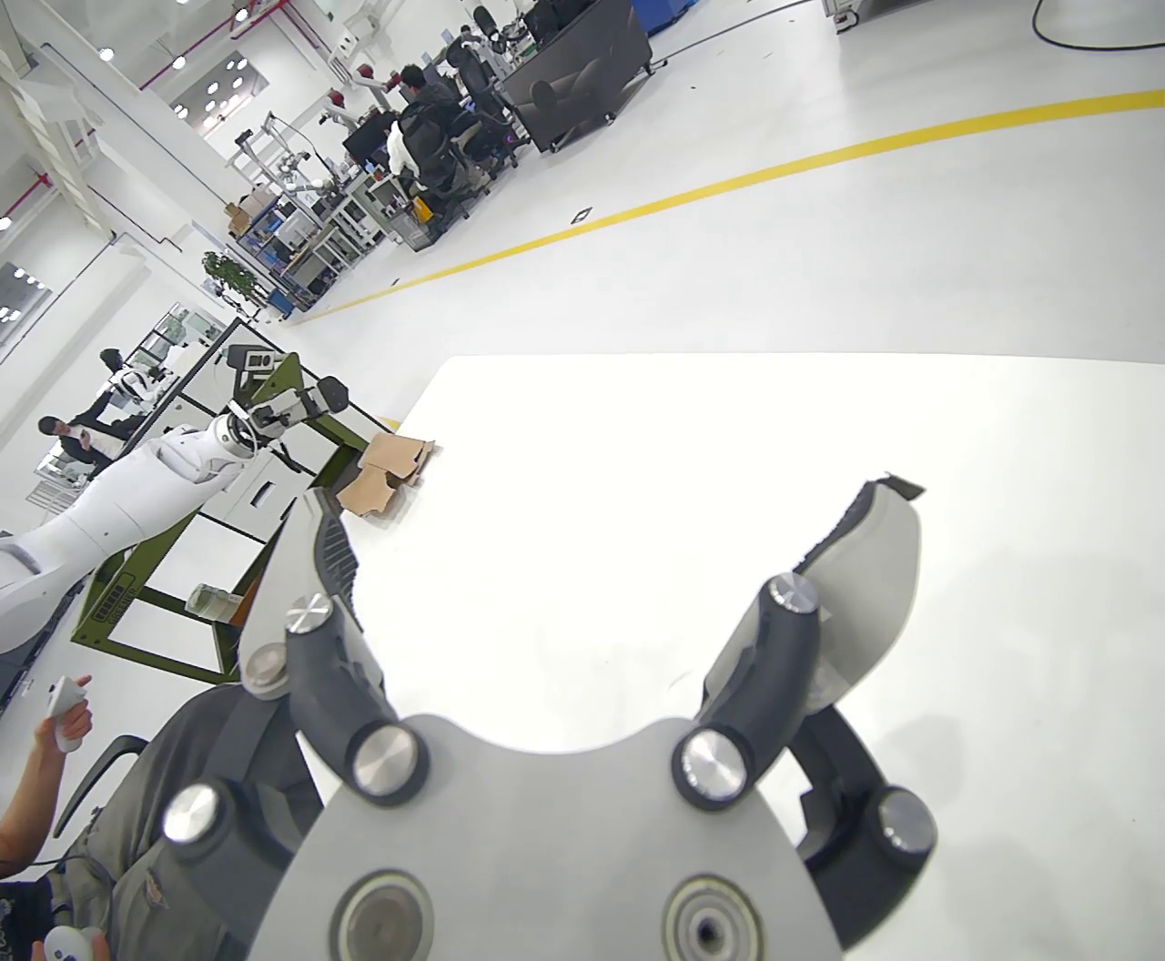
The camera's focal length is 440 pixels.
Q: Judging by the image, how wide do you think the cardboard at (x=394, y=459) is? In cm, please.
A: around 14.2 centimeters
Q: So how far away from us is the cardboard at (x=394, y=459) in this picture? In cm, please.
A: around 69.5 centimeters
